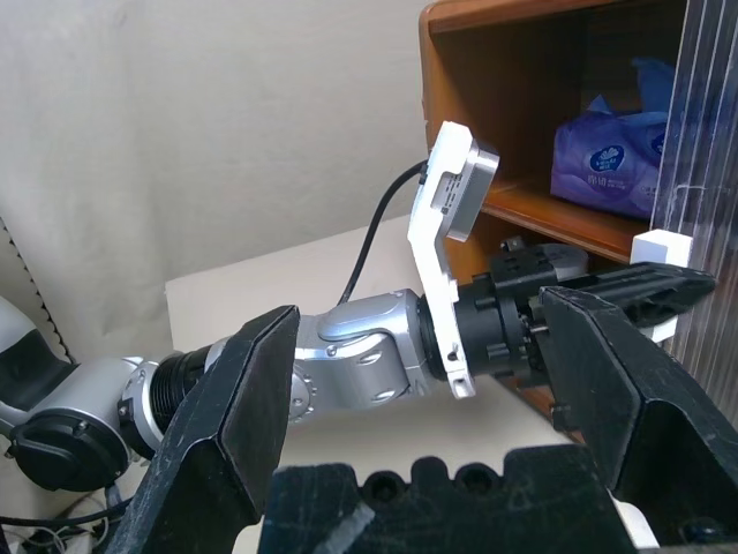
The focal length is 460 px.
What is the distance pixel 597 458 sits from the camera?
0.081 m

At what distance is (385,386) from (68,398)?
19.7cm

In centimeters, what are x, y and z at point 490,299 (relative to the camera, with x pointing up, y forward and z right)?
(-0.9, 19.8, 5.6)

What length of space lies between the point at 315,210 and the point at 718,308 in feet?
2.274

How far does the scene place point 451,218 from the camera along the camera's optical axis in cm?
18.7

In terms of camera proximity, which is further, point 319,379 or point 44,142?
point 44,142

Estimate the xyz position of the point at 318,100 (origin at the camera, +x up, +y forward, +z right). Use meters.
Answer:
(0.295, 0.751, -0.074)

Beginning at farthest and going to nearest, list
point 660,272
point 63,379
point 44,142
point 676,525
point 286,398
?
point 44,142
point 63,379
point 660,272
point 286,398
point 676,525

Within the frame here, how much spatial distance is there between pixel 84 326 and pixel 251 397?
769 millimetres

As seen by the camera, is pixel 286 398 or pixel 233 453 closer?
pixel 233 453

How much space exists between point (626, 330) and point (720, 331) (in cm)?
16.2

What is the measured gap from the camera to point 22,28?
54.7 cm

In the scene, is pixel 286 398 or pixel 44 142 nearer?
pixel 286 398

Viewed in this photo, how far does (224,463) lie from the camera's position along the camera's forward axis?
6.9 cm

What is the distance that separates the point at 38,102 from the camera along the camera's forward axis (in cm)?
58.1

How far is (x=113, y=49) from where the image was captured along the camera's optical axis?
1.965 ft

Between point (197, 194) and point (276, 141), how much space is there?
0.506 ft

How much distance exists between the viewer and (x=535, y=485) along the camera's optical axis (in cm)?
6.0

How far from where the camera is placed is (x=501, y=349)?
7.67 inches

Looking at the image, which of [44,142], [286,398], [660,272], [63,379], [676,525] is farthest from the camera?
[44,142]

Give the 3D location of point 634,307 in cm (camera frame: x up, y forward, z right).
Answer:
(-1.1, 17.3, 10.4)

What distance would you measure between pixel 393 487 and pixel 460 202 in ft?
0.455

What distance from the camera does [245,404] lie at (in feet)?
0.249
